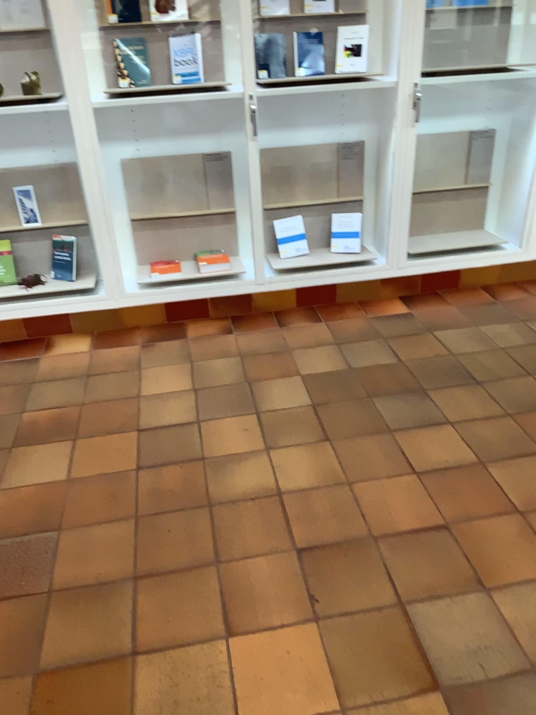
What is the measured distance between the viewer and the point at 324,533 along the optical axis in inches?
74.1

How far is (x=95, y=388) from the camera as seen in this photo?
2.69 metres

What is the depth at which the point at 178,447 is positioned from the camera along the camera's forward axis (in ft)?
7.55

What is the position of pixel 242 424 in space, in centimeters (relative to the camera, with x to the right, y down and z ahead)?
(-10, 30, 241)

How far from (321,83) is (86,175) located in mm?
1273

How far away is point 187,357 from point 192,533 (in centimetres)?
115

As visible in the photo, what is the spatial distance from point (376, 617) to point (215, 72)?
270 centimetres

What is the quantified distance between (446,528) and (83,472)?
1284 mm

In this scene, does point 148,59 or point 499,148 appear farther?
point 499,148

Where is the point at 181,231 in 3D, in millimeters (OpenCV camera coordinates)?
(-502, -694, 3496)

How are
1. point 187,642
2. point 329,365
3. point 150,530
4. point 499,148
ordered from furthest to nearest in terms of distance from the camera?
point 499,148
point 329,365
point 150,530
point 187,642

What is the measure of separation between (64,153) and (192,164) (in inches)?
27.0

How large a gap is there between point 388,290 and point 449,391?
1.05 meters

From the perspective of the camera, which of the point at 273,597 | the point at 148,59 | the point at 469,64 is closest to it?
the point at 273,597

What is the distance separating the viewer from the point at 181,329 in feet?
10.4

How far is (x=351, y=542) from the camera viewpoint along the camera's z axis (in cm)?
185

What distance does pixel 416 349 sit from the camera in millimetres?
2869

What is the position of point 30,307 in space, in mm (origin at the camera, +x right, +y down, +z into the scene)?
(-1275, -229, 3207)

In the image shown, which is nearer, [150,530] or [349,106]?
[150,530]

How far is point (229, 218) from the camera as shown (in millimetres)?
3535

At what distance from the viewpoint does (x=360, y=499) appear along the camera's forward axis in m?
2.00

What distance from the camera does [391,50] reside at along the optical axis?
2963mm

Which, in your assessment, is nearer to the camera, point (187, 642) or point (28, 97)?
point (187, 642)
